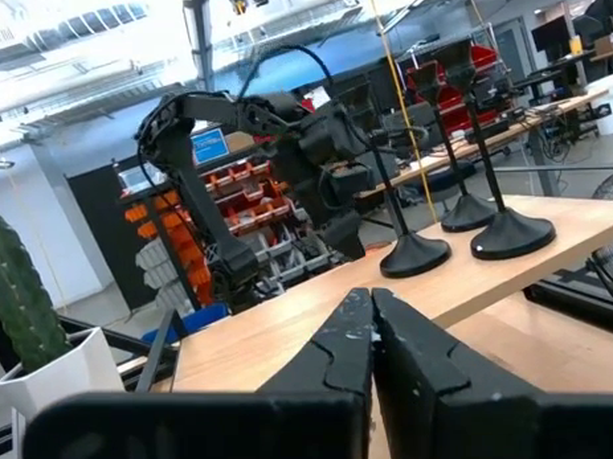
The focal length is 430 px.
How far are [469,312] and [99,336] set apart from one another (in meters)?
0.582

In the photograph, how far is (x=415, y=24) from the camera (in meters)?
4.346

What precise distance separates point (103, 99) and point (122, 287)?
1.885 m

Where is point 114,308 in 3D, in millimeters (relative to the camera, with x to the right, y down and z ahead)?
(-1938, 805, 4390)

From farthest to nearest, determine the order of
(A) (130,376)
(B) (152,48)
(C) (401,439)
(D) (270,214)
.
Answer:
(B) (152,48)
(D) (270,214)
(A) (130,376)
(C) (401,439)

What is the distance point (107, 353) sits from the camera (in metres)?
0.674

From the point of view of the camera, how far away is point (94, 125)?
4.486m

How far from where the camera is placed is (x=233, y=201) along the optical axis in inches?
105.47

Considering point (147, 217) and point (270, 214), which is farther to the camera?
point (147, 217)

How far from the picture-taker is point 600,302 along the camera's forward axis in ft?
1.475

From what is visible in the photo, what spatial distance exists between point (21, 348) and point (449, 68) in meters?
0.659

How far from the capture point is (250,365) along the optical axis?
32.8 cm

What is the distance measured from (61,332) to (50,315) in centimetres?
3.0

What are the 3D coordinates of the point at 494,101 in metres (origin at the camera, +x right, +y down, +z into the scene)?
(1.497, -1.021, 3.331)

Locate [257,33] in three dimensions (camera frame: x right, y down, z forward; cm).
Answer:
(-49.1, -198.6, 436.1)

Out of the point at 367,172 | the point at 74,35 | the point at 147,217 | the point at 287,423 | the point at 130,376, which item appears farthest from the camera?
the point at 74,35

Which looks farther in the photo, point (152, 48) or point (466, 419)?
point (152, 48)

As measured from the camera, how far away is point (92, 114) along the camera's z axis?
4.453 metres

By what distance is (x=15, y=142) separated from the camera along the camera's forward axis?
4379mm

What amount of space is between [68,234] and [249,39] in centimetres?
275.0

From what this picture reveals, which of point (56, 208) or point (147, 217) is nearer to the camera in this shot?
point (147, 217)

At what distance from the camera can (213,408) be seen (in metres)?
0.035

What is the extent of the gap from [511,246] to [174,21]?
4.324 m
